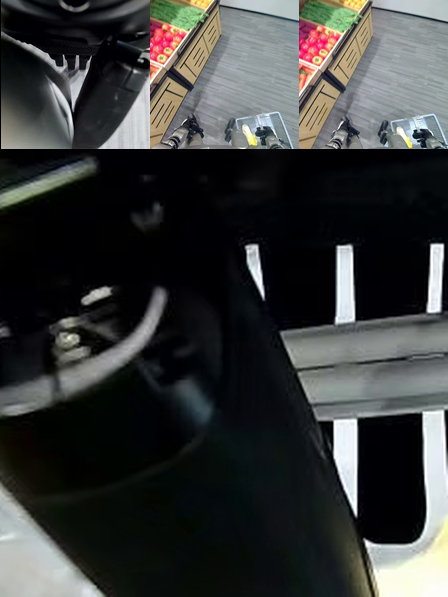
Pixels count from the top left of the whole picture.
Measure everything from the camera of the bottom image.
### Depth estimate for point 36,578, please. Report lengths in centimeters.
66.8 cm

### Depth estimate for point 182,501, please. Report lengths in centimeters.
6.7 cm

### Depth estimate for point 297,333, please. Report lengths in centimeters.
10.4 cm

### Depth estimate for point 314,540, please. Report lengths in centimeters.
8.1 cm

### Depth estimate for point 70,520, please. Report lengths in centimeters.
6.8 cm

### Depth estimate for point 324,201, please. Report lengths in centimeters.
6.2 cm

